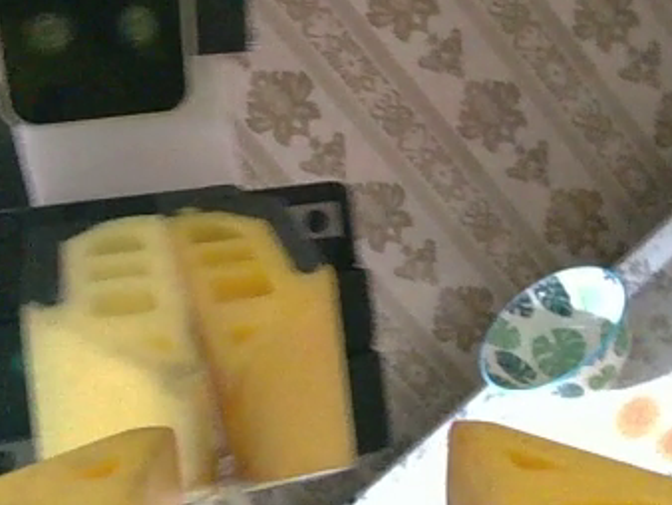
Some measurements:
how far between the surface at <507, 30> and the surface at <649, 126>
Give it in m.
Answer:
0.173
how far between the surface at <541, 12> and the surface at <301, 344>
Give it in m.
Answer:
0.654
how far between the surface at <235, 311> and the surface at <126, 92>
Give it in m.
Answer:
0.074
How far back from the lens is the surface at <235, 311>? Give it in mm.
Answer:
121
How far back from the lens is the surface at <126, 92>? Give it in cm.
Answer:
17.1
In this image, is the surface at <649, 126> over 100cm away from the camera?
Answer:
No
